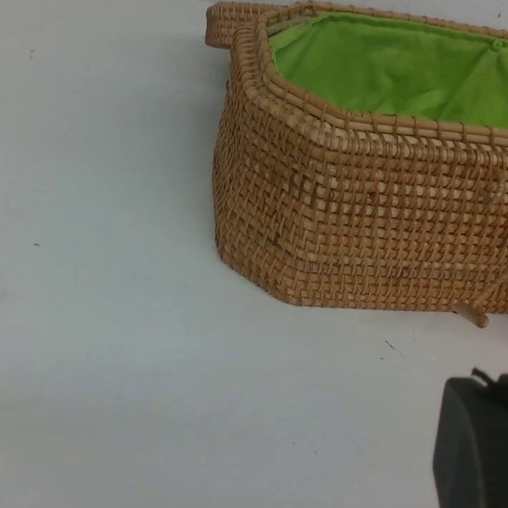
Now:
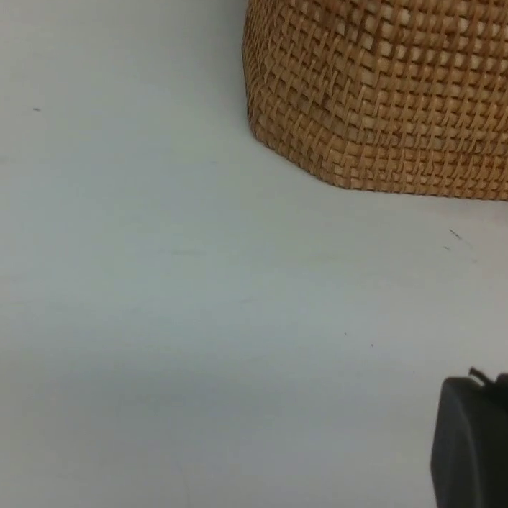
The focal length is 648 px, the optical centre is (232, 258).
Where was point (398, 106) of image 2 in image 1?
[336, 245]
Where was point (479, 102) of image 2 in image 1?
[401, 240]
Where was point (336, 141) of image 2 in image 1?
[287, 270]
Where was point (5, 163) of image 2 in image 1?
[11, 297]
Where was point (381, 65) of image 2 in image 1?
[319, 216]
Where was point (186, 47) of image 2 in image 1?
[165, 173]
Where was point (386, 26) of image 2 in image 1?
[320, 188]
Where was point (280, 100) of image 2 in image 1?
[241, 234]
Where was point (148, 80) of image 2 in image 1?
[131, 209]
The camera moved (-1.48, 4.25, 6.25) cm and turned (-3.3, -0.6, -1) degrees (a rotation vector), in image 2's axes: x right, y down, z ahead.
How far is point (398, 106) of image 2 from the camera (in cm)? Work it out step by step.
In image 1: (336, 245)
Lens distortion: small
With the camera's turn undone = (336, 245) rotated by (3.3, 0.6, 1) degrees = (344, 209)
Disparity in y = 209 − 106 = 103 px
Pixels from centre = 209 − 258 = -49 px
Depth = (focal length × move down − pixels from centre × move ahead) / disparity = (648 × 4.25 − (-49) × 6.25) / 103 = (2754 − (-306.25)) / 103 = 3060.25 / 103 = 29.7 cm
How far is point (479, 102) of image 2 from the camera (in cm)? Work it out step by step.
In image 1: (401, 240)
Lens distortion: small
With the camera's turn undone = (401, 240) rotated by (3.3, 0.6, 1) degrees = (409, 205)
Disparity in y = 205 − 102 = 103 px
Pixels from centre = 205 − 258 = -53 px
Depth = (focal length × move down − pixels from centre × move ahead) / disparity = (648 × 4.25 − (-53) × 6.25) / 103 = (2754 − (-331.25)) / 103 = 3085.25 / 103 = 30.0 cm
